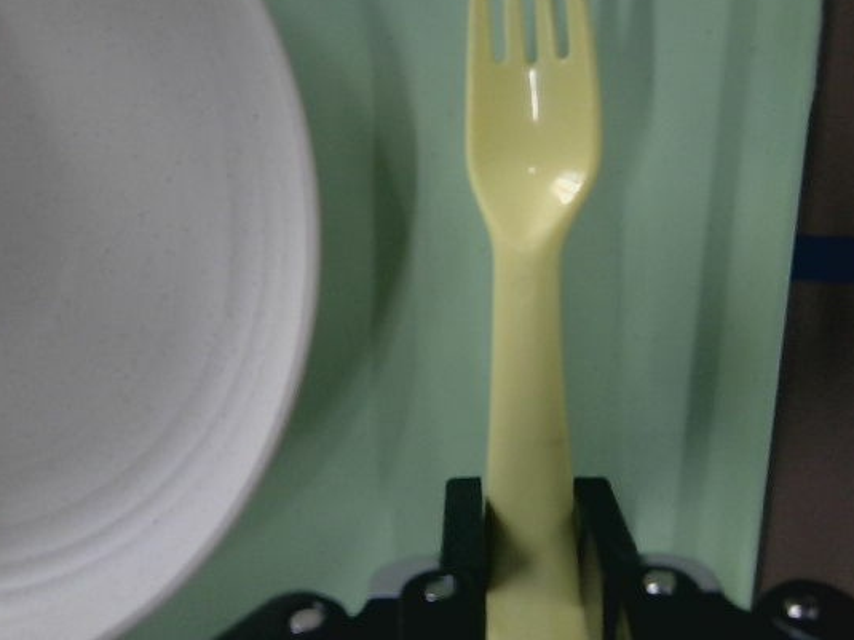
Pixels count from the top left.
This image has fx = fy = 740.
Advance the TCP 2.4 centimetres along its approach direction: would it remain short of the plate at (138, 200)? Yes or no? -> No
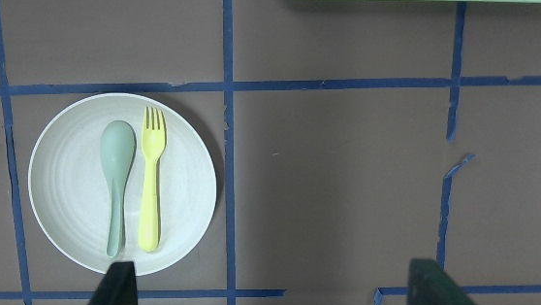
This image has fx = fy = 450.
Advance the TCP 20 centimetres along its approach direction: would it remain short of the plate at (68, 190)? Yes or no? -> Yes
